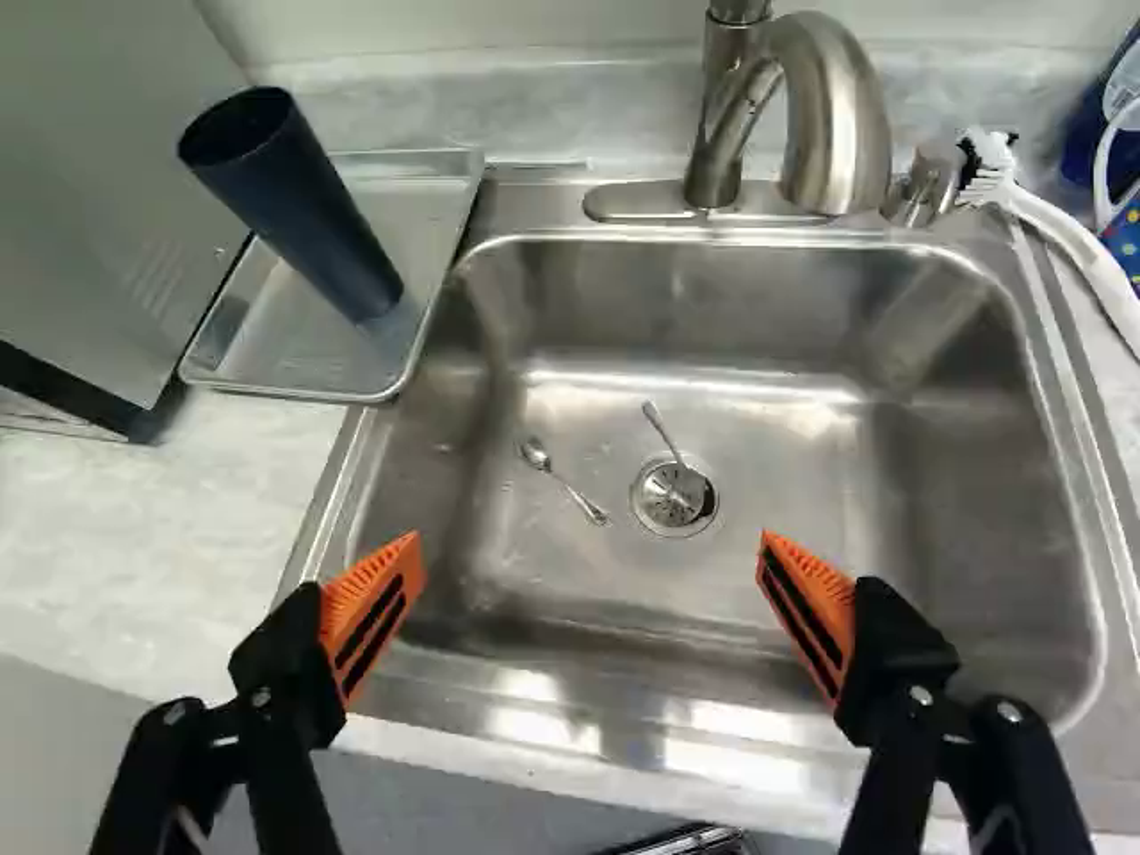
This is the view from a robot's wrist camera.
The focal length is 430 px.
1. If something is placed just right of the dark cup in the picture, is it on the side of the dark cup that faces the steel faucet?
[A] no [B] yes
B
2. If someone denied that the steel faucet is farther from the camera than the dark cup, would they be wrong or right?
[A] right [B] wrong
A
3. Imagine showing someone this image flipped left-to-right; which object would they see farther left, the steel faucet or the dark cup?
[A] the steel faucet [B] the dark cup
A
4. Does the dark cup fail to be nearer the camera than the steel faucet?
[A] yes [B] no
A
